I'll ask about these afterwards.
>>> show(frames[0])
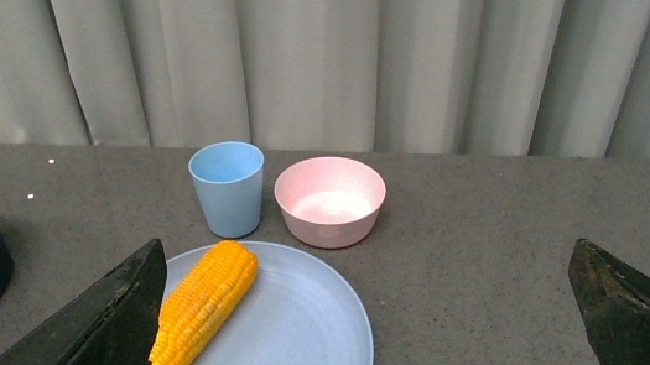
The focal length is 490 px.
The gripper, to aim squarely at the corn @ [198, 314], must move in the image down.
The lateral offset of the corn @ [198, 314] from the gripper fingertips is 4 inches to the left.
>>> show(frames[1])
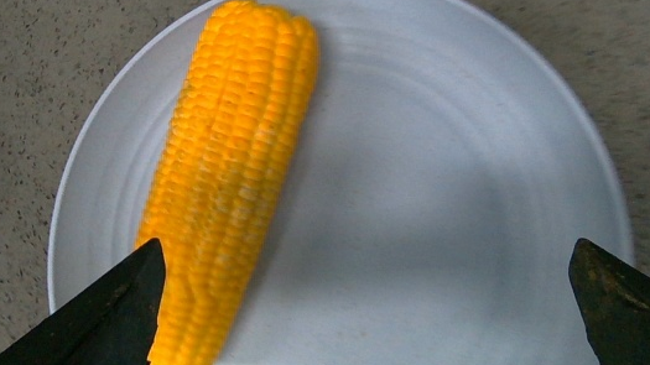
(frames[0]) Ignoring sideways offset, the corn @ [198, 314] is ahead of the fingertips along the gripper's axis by 7 inches.
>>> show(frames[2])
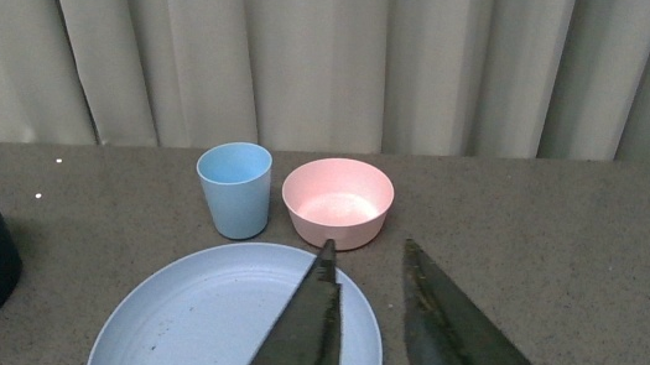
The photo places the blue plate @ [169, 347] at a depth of 16 inches.
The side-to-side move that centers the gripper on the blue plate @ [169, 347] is 5 inches to the left.
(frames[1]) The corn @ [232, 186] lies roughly 3 inches from the fingertips.
